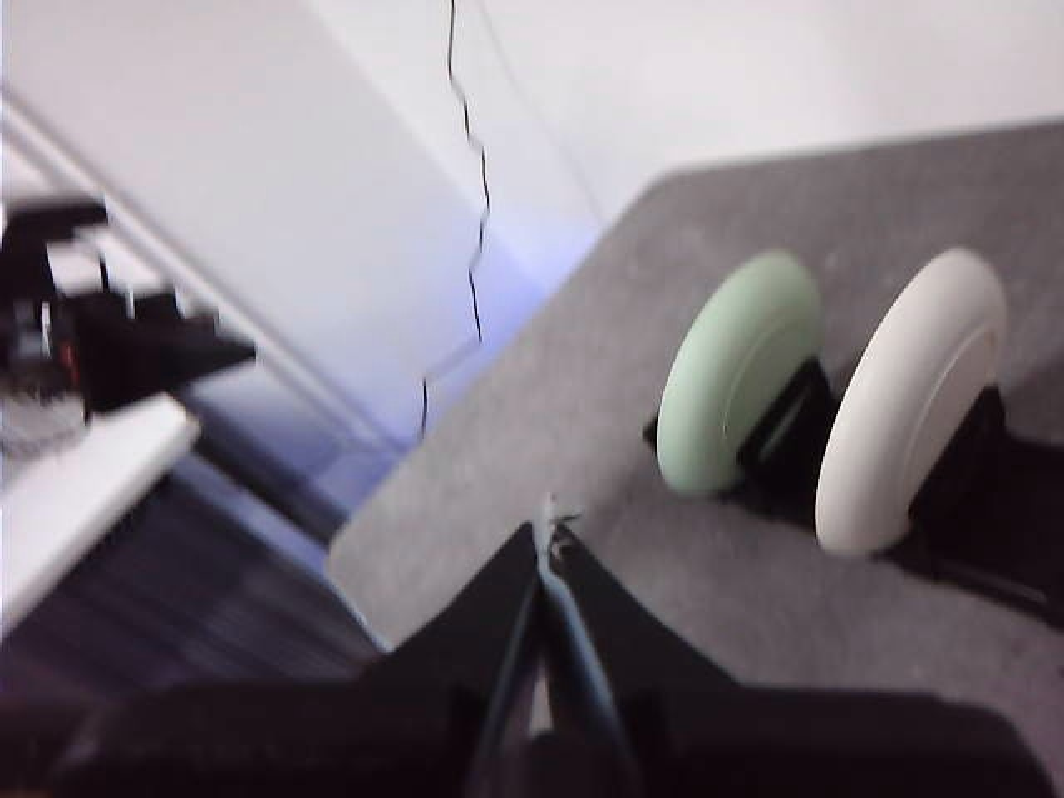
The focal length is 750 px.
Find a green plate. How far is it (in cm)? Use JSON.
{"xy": [755, 331], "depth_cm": 51.3}
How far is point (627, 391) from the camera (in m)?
0.820
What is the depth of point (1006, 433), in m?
0.507
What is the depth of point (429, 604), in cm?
77.3
